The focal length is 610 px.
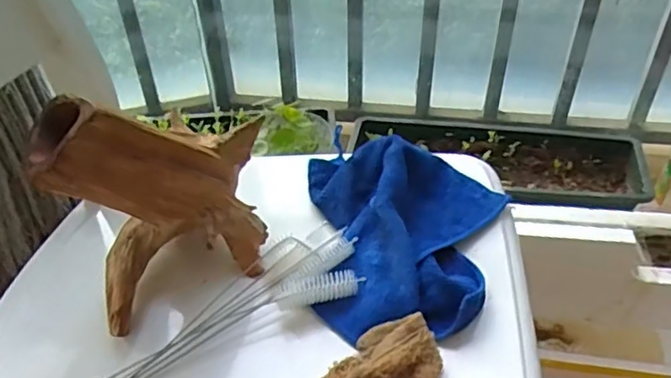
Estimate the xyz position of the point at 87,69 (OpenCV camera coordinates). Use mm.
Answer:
(-223, -107, 551)

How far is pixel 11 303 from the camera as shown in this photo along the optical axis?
509mm

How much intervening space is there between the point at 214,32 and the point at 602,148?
2.207 feet

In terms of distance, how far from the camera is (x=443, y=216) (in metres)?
0.531

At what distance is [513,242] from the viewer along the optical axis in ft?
1.703

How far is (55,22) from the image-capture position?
516 millimetres

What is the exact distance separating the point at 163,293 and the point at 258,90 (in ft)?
2.421

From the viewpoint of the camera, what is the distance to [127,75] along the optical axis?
1.068 m

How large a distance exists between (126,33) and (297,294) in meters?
0.759

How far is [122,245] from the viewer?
1.553 ft

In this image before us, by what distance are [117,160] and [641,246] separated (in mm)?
640

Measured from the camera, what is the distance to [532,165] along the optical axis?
976 mm

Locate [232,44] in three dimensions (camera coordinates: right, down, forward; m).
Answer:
(-0.186, -0.260, 1.103)

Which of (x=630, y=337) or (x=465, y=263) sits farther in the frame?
(x=630, y=337)

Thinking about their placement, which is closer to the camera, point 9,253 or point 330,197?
point 330,197

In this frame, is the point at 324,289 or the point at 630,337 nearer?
the point at 324,289

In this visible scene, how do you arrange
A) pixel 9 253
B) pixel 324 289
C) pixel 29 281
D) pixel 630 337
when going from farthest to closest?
pixel 630 337, pixel 9 253, pixel 29 281, pixel 324 289

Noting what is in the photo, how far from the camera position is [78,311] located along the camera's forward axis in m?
0.558

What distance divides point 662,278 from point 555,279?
0.206 m

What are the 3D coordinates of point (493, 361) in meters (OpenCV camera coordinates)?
(0.112, 0.122, 0.435)

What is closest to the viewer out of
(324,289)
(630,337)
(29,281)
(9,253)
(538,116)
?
(324,289)

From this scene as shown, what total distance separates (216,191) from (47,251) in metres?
0.192

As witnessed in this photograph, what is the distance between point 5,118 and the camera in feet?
1.858
